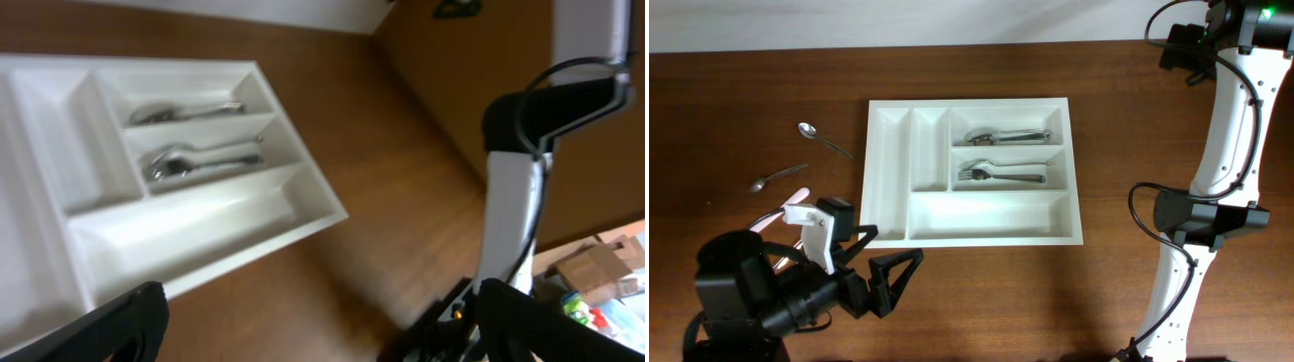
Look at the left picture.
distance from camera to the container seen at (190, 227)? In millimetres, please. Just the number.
422
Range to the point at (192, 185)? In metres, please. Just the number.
0.45
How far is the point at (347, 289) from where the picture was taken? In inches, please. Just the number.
20
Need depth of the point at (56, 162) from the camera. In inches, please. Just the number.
15
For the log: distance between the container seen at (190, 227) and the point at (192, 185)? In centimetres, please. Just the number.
6
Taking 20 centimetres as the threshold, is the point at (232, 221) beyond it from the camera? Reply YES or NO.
YES
